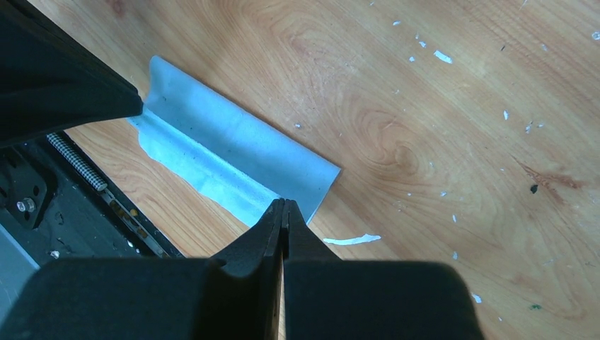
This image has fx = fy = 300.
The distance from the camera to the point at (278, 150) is 17.8 cm.
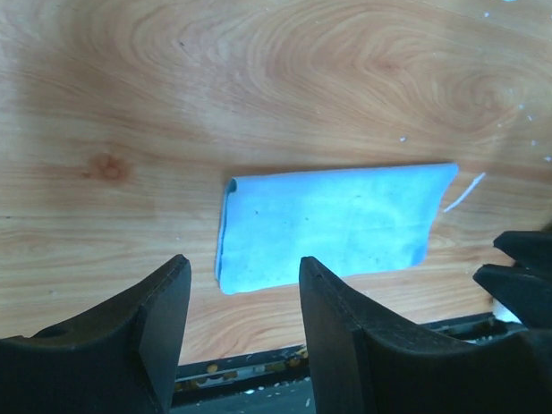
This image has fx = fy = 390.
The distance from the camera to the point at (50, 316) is 16.0 cm.
